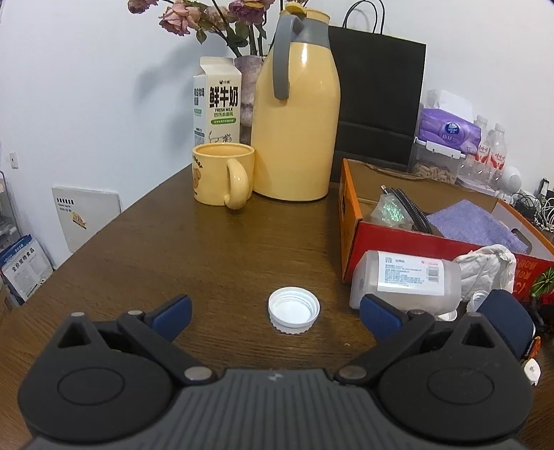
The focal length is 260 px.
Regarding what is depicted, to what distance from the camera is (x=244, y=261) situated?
27.2 cm

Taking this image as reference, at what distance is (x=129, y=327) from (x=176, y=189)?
1.258 feet

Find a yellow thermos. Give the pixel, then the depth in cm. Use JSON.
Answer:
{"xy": [296, 119], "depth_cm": 35.3}

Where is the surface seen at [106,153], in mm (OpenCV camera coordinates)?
(-553, -234, 708)

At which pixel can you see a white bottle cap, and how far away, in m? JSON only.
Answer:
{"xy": [294, 310], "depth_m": 0.195}

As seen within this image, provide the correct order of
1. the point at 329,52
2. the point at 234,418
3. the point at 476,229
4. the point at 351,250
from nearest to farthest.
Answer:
1. the point at 234,418
2. the point at 351,250
3. the point at 476,229
4. the point at 329,52

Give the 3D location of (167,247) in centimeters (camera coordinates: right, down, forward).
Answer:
(-12.5, 2.6, 28.1)

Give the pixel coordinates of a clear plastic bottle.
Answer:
[406, 280]

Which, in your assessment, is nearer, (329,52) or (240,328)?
(240,328)

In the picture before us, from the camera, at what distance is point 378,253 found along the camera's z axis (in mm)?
186

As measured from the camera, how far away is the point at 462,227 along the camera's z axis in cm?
29.0

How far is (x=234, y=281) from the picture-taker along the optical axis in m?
0.244

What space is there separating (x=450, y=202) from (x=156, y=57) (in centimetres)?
77.4

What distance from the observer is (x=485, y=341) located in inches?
2.53

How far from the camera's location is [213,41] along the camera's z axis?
524 millimetres

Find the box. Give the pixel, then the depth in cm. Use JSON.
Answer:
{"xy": [353, 228], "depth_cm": 23.2}

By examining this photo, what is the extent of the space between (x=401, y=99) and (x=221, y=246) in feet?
1.403

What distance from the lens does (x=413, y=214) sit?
292 millimetres

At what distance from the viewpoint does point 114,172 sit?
0.736 m

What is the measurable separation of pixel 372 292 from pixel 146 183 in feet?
2.472
